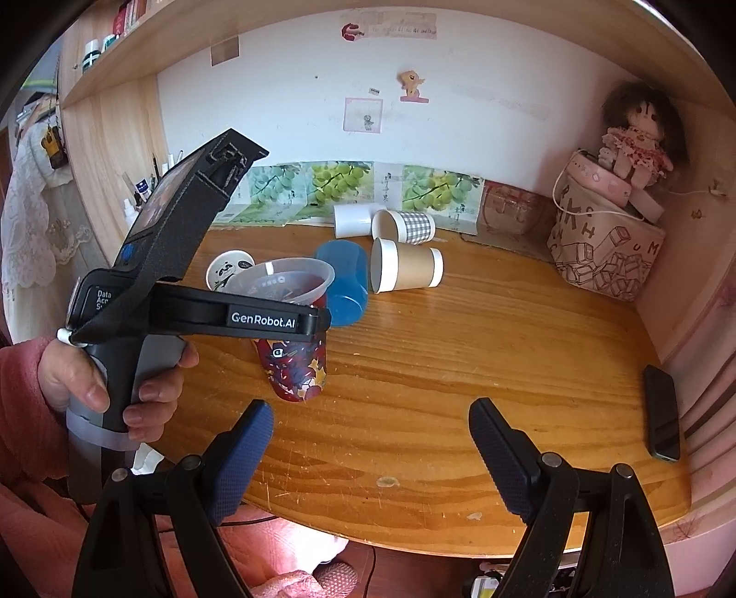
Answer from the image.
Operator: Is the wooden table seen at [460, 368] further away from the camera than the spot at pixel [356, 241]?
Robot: No.
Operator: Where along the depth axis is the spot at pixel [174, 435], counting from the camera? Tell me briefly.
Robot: It's 8.9 inches away.
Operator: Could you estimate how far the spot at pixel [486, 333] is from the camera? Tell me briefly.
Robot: The spot at pixel [486, 333] sits about 12.9 inches away.
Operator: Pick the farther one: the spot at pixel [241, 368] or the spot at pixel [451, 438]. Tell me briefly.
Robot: The spot at pixel [241, 368], by depth.
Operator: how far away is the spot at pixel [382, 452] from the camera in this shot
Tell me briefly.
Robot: I'd estimate 9.1 inches.
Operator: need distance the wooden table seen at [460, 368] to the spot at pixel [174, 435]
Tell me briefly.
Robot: About 12.4 inches.
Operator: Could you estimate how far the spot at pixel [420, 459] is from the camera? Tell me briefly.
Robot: The depth is 8.9 inches.
